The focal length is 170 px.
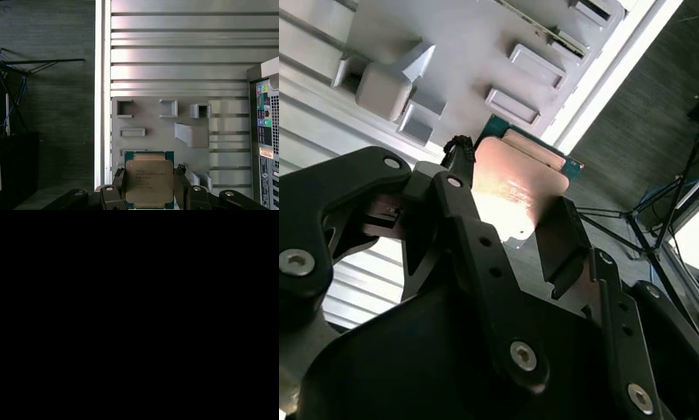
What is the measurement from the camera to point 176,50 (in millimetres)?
400

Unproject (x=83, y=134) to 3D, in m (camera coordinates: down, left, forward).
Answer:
(0.194, 0.393, 1.221)

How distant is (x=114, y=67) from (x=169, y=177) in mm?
304

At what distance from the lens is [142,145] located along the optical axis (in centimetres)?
38.5

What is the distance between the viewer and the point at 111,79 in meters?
0.40

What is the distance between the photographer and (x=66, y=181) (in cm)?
120.8

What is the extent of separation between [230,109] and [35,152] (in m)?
1.25

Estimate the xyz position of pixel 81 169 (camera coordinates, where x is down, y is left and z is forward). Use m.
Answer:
(0.433, 0.403, 1.210)

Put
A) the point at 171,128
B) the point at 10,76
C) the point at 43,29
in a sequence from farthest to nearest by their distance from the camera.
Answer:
1. the point at 43,29
2. the point at 10,76
3. the point at 171,128

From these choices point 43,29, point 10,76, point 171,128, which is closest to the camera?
point 171,128

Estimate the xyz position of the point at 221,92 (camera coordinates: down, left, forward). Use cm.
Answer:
(-3.3, -19.0, 39.6)

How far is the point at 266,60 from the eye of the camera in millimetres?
397

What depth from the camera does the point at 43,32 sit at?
1.28 m

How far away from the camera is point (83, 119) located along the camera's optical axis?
122.7 cm

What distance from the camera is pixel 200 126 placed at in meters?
0.39

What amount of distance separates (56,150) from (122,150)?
102.6 cm

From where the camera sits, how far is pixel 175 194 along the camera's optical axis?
0.469ft

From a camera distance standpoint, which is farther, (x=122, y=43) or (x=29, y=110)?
(x=29, y=110)

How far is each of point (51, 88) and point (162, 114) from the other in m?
1.11

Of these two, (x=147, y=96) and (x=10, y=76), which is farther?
(x=10, y=76)

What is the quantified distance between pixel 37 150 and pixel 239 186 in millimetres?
1250

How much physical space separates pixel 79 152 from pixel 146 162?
1.17m

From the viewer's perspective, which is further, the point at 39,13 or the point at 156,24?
the point at 39,13
